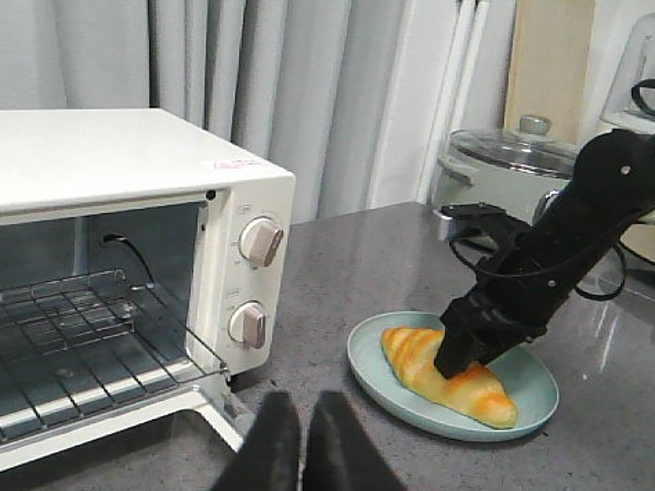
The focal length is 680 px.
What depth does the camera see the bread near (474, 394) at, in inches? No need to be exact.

24 inches

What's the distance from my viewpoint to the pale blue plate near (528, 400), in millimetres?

655 millimetres

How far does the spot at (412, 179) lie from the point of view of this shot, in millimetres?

1162 millimetres

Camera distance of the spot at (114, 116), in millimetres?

592 millimetres

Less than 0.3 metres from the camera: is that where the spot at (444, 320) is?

no

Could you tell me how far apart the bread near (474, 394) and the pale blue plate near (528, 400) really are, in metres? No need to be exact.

0.08 metres

